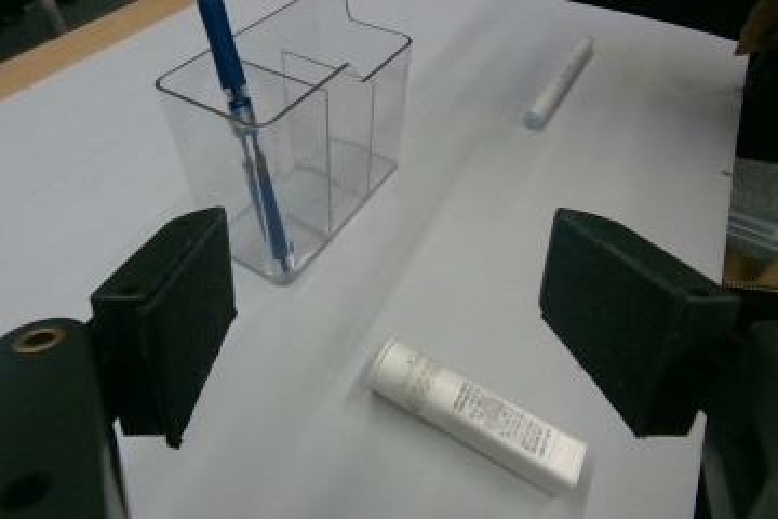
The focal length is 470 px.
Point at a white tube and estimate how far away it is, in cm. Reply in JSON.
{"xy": [487, 422], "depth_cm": 18.6}
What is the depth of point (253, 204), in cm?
21.4
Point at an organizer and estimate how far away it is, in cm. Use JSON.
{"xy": [336, 98], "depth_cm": 20.9}
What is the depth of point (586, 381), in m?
0.220
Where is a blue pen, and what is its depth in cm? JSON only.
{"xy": [273, 219], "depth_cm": 21.8}
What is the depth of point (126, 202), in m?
0.297
